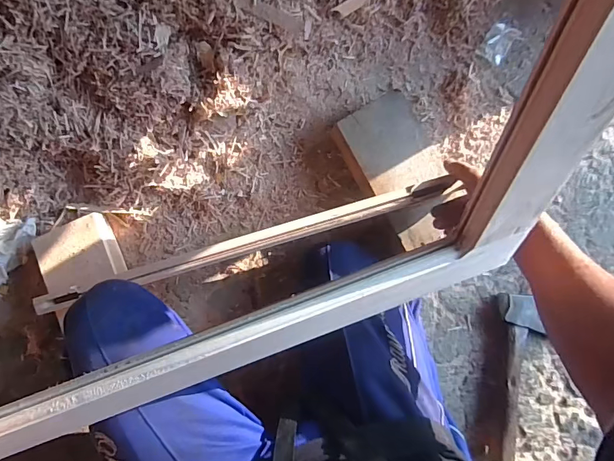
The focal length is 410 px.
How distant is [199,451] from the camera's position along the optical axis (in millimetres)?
430

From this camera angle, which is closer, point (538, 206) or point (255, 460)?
point (538, 206)

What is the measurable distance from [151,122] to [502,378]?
0.702 meters

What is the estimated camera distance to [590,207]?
0.769 metres

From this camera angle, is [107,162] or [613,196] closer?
[107,162]

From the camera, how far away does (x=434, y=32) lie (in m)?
0.763

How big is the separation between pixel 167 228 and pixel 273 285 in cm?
21.4

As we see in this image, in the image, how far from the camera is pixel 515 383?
0.712m

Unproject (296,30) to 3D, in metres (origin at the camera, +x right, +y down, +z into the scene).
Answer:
(-0.024, -0.311, 0.666)

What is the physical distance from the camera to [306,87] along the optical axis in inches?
28.56

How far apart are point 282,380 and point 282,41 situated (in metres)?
0.556

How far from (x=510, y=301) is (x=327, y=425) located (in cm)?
39.9

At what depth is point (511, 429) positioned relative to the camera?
0.704 metres

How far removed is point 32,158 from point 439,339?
75.8cm

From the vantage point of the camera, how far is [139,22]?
59.8 centimetres

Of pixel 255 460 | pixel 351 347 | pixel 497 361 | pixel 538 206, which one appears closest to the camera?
pixel 538 206

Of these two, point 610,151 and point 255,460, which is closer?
point 255,460

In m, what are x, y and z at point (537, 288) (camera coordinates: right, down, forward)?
(0.239, 0.064, 0.489)

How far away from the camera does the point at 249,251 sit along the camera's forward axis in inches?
23.73

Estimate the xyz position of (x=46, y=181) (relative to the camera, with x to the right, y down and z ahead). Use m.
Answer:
(-0.467, -0.087, 0.675)

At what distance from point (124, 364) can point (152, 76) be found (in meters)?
0.454

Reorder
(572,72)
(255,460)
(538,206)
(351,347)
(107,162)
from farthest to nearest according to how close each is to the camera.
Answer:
(107,162)
(351,347)
(255,460)
(538,206)
(572,72)

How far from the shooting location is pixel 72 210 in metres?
0.677
